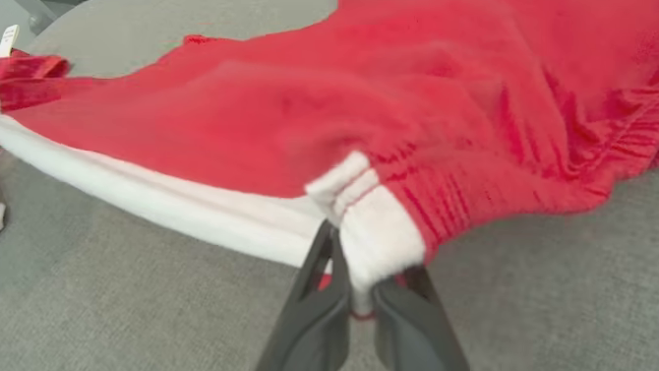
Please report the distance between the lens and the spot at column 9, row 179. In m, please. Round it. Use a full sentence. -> The camera is separated from the spot at column 9, row 179 by 0.38 meters.
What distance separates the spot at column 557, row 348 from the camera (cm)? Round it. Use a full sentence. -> The spot at column 557, row 348 appears at a camera distance of 18 centimeters.
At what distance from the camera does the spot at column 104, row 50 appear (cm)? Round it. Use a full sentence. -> From the lens, the spot at column 104, row 50 is about 45 centimeters away.
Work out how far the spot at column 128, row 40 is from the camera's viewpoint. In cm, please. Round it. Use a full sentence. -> The camera is separated from the spot at column 128, row 40 by 45 centimeters.
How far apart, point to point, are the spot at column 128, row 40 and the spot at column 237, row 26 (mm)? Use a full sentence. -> Going straight from the spot at column 128, row 40 to the spot at column 237, row 26 covers 120 millimeters.
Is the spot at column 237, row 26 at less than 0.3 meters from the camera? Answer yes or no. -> no
